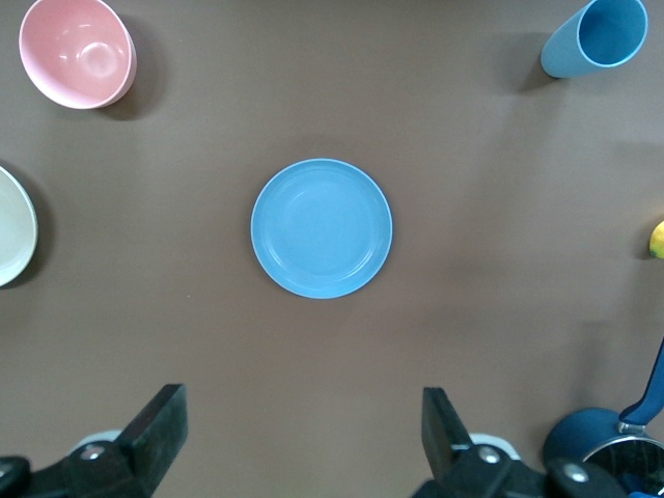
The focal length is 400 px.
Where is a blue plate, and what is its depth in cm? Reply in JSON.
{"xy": [322, 218], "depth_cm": 58.1}
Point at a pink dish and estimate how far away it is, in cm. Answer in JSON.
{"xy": [77, 49], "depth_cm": 52.6}
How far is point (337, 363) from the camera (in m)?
0.628
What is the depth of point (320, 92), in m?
0.553
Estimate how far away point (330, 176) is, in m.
0.568
